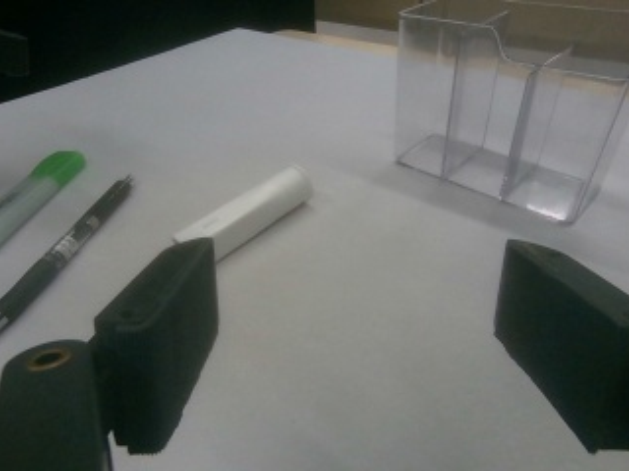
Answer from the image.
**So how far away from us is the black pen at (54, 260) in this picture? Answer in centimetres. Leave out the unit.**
24.4

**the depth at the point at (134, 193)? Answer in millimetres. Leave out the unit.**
309

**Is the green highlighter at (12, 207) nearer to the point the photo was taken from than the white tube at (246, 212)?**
no

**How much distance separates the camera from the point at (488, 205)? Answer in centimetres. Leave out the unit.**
26.9

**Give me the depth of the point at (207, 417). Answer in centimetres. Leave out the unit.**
17.2

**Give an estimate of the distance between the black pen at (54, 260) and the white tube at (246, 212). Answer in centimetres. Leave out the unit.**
11.3

